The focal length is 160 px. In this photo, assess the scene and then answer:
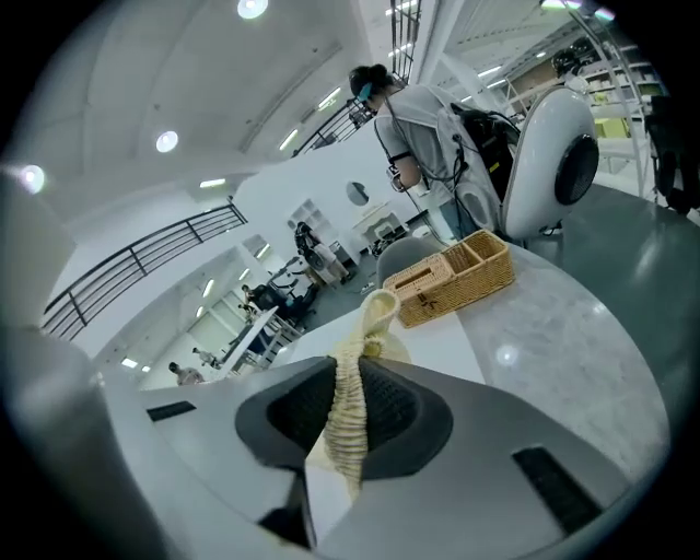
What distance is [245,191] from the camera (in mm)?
3914

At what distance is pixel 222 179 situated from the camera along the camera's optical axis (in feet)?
16.334

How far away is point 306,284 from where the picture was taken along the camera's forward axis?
4305 millimetres

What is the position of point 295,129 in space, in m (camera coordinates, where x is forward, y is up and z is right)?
(5.814, 6.643, -2.443)

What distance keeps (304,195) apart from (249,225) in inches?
85.03

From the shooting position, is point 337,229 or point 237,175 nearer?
point 337,229

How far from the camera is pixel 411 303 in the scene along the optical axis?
37.6 centimetres

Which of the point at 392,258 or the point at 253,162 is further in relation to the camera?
the point at 253,162

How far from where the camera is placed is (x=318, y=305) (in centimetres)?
343.3

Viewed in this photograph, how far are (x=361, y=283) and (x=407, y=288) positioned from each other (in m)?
2.468

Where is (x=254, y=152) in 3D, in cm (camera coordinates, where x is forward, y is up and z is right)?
(569.9, 549.2, -423.6)

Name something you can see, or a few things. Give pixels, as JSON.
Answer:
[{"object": "pants", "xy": [377, 313]}]

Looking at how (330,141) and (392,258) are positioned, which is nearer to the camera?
(392,258)

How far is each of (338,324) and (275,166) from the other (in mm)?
4387

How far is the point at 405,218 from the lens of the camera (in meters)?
3.575

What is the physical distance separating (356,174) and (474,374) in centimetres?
392.6

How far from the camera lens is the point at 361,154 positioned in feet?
10.171

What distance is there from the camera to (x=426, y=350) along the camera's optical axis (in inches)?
13.46
